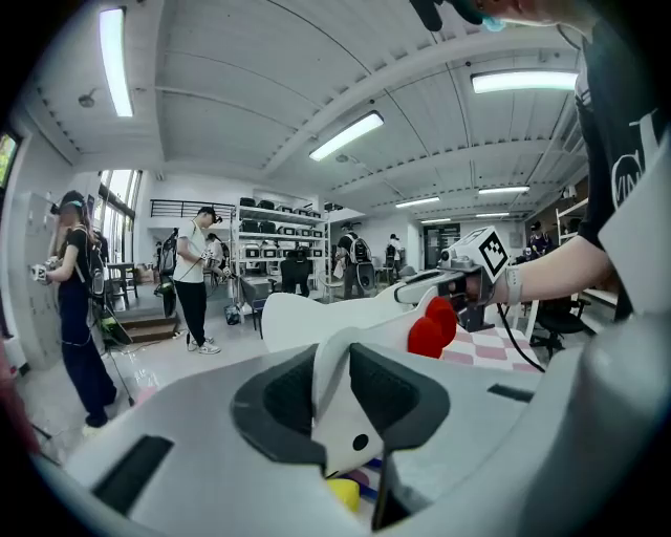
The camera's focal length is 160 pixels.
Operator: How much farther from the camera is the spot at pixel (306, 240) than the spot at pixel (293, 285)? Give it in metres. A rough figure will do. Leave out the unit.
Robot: 1.1
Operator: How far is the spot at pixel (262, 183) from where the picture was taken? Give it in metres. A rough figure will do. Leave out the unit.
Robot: 3.1
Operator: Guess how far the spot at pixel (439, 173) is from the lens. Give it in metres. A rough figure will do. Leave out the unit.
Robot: 2.9
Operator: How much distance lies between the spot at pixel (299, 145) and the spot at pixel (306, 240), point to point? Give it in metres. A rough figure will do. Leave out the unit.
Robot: 1.9
